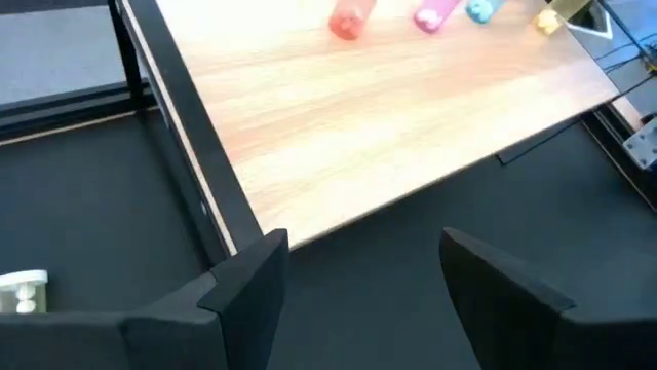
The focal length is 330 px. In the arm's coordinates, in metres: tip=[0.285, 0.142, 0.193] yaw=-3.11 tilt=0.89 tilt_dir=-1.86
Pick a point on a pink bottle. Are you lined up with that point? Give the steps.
Pink bottle: pixel (432, 21)
Spot straight below the gripper: (257, 314)
Error right in the picture ≈ 0.085 m
Error up in the picture ≈ 0.196 m
Picture right, in the arm's axes = (cos(yaw), sin(yaw)) = (cos(-3.11), sin(-3.11)) = (-1.000, -0.032)
Picture up, in the arm's axes = (-sin(yaw), cos(yaw)) = (0.032, -1.000)
Move = error right × picture right + error up × picture up = 0.085 × (-1.000, -0.032) + 0.196 × (0.032, -1.000) = (-0.079, -0.199) m
Target = tip + move = (0.285, 0.142) + (-0.079, -0.199) = (0.206, -0.057) m
Length of the move = √((-0.079)² + (-0.199)²) = 0.214 m
Lined up (within 0.02 m)? 0.214 ≥ 0.02, so no
